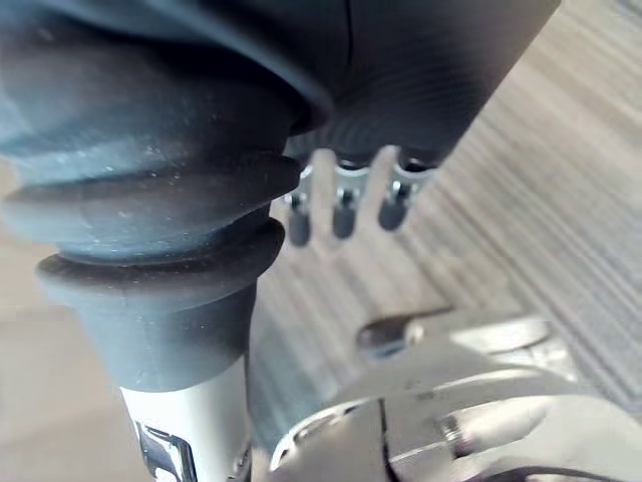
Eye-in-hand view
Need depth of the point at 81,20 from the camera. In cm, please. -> About 3.3 centimetres.
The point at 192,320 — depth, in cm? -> About 6.4 centimetres.
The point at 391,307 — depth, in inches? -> About 22.0 inches.
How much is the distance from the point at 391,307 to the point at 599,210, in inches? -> About 14.6 inches.
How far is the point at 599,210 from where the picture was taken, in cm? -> About 48.9 centimetres.
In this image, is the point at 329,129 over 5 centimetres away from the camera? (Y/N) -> Y.
